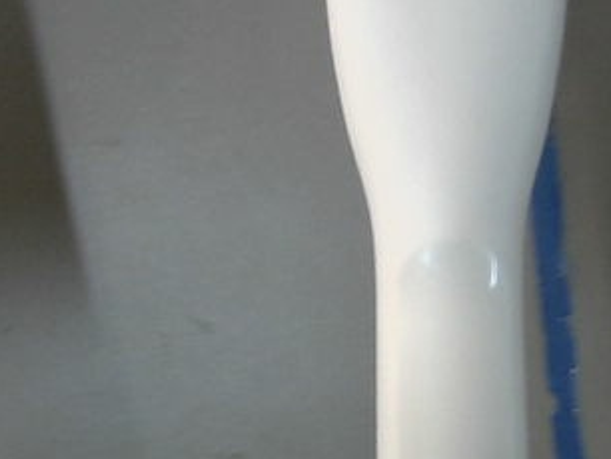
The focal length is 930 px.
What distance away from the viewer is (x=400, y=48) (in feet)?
0.482

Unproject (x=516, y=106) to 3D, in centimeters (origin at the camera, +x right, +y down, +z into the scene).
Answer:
(3.4, -2.0, 14.8)

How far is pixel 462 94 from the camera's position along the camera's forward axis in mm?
145

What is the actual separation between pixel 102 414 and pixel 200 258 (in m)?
0.063

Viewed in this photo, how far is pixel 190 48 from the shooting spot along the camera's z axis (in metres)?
0.278

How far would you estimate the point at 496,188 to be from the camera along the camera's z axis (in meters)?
0.146

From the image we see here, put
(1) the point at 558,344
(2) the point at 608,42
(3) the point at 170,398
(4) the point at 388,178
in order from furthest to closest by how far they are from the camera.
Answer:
1. (3) the point at 170,398
2. (1) the point at 558,344
3. (2) the point at 608,42
4. (4) the point at 388,178

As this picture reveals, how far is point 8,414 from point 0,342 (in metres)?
0.025

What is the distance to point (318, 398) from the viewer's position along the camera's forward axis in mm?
296

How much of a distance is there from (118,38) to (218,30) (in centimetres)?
3.0

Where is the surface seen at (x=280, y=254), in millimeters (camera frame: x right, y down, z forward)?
(-8, 8, 287)

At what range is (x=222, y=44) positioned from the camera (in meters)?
0.277

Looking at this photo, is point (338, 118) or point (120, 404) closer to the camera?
point (338, 118)

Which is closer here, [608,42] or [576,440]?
[608,42]

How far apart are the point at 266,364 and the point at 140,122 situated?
0.276 feet

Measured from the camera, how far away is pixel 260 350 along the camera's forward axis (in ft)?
0.967

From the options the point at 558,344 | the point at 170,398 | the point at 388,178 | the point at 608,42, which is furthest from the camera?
the point at 170,398

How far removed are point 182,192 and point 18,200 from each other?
2.04 inches

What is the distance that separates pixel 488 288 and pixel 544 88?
1.39 inches

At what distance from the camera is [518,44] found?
14.6 cm

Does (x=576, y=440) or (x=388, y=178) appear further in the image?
(x=576, y=440)

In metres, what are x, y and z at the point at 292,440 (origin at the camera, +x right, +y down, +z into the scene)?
(-0.004, 0.068, 0.300)

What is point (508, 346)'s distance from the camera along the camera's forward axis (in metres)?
0.143
